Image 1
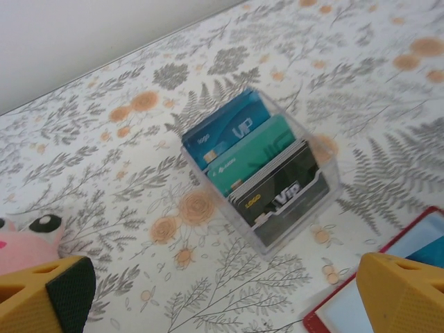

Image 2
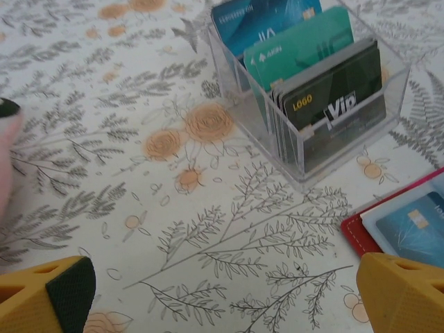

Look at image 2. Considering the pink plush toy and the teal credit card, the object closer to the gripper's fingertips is the teal credit card.
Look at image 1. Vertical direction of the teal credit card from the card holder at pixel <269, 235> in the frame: up
